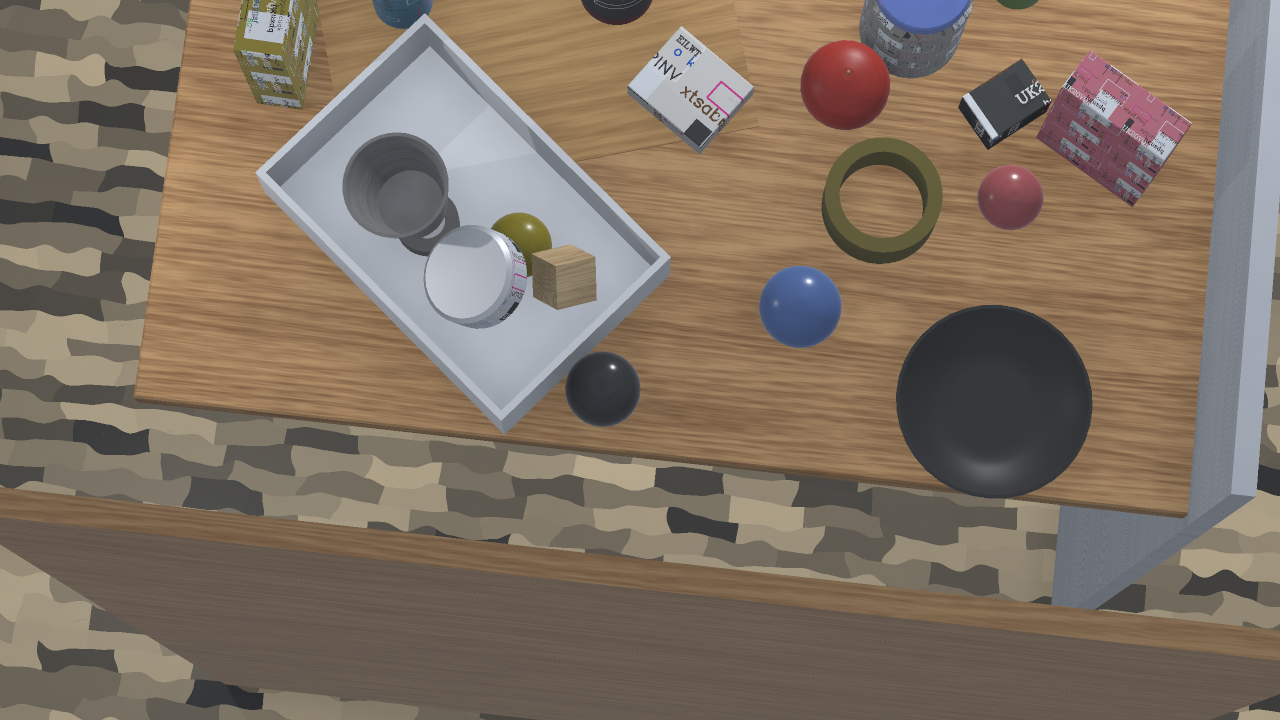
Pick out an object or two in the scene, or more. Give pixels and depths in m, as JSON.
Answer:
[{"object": "box", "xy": [690, 90], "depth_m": 2.785}]

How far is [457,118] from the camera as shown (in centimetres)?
280.5

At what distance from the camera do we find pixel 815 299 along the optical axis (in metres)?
2.712

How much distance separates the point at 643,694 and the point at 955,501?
2.359ft

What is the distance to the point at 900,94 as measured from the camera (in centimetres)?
281.6

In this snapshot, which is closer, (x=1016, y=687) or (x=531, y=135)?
(x=1016, y=687)

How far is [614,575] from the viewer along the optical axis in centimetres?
214.3

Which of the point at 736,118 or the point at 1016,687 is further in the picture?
the point at 736,118

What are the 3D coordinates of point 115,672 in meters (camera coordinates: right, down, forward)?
(-0.596, 0.355, 3.638)

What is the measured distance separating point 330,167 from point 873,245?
0.478 meters

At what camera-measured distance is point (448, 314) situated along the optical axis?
2703 mm

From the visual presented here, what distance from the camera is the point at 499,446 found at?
3685 mm

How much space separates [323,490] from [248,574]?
1.332 meters

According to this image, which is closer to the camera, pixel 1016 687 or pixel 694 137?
pixel 1016 687

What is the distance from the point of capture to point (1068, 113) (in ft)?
8.822

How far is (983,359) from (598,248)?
34.7 cm

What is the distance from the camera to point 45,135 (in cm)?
374.9

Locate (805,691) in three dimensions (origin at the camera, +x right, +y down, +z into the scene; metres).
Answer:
(0.146, 0.292, 2.823)
